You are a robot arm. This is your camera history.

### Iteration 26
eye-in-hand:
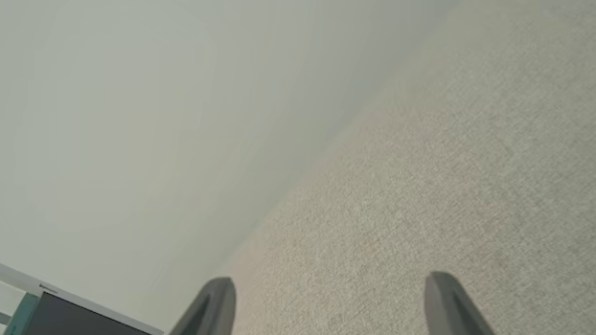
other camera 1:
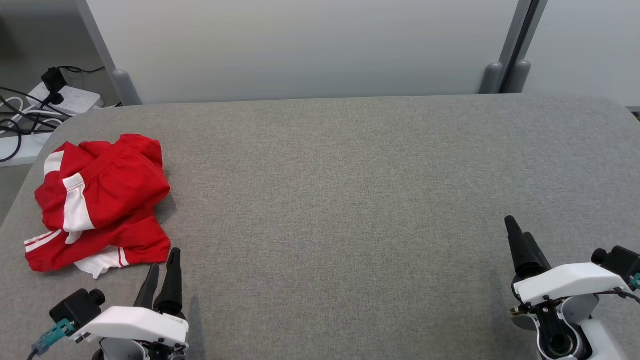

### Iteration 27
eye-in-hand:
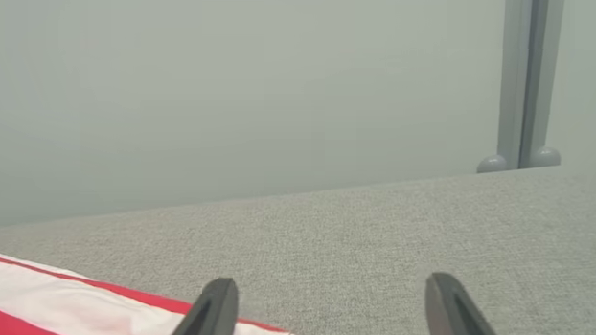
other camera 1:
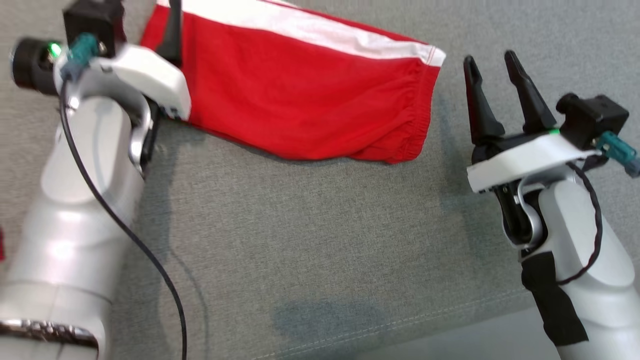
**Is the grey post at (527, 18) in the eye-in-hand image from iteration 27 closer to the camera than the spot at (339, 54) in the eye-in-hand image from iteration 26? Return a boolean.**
True

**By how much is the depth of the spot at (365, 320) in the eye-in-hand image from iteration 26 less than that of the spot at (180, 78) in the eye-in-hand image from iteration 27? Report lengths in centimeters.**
38.7

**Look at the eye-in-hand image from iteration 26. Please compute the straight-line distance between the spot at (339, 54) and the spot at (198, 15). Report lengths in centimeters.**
20.0

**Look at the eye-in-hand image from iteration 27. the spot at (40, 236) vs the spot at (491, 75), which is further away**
spot at (491, 75)

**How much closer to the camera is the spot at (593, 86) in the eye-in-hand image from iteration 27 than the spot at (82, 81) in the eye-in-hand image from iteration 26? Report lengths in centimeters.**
14.3

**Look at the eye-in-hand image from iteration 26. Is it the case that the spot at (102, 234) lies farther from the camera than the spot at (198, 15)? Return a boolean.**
True

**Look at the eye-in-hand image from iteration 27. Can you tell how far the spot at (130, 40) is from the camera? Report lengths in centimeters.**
61.7

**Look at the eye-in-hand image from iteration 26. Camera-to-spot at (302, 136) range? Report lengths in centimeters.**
77.4

